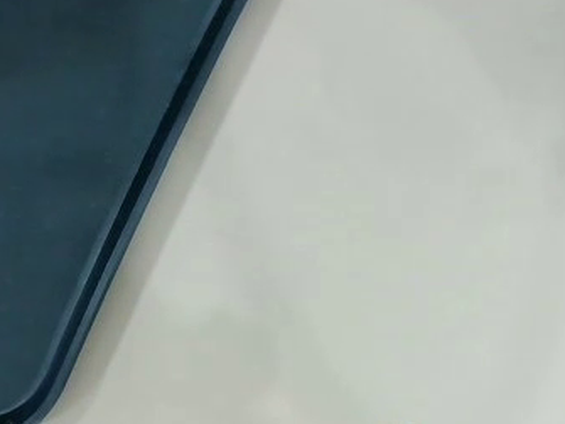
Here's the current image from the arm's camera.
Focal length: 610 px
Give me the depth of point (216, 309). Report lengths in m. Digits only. 0.277
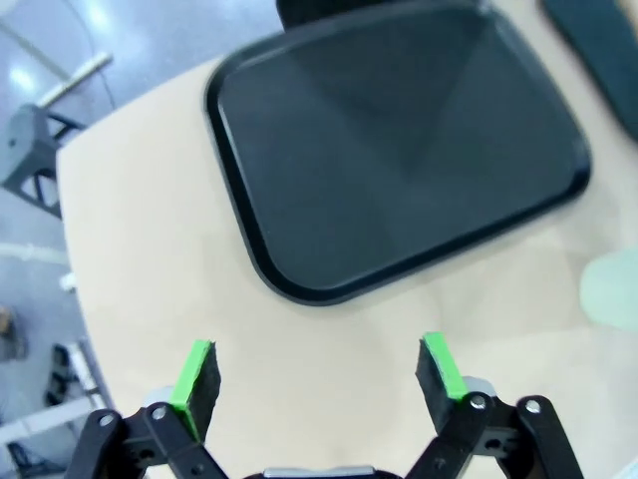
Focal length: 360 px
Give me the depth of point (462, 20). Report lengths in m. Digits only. 0.318
